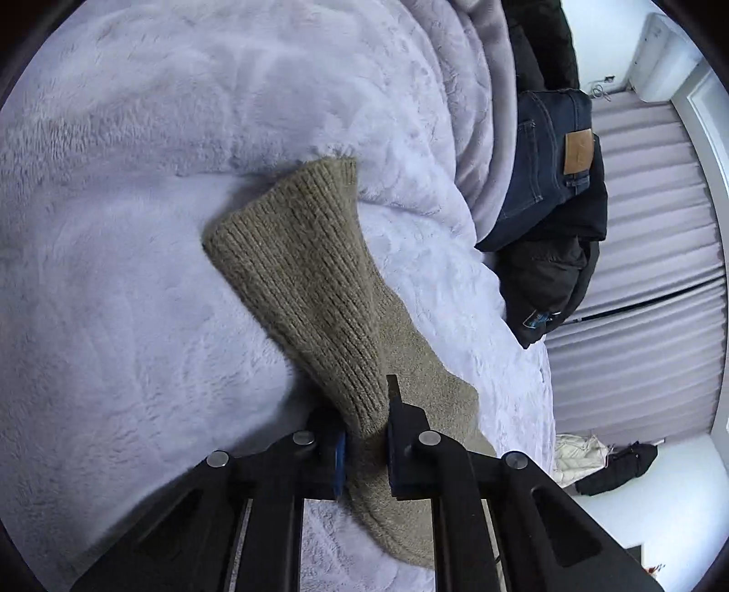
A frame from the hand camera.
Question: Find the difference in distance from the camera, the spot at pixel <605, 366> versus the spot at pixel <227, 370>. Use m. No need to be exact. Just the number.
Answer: 1.33

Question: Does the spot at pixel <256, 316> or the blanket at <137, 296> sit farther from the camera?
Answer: spot at pixel <256, 316>

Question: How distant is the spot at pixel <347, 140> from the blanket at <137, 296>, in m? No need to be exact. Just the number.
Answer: 0.09

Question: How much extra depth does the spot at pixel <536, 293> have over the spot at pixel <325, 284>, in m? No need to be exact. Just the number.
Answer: 0.37

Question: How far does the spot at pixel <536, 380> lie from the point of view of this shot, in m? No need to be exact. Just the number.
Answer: 0.75

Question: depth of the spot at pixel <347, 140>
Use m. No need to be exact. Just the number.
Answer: 0.09

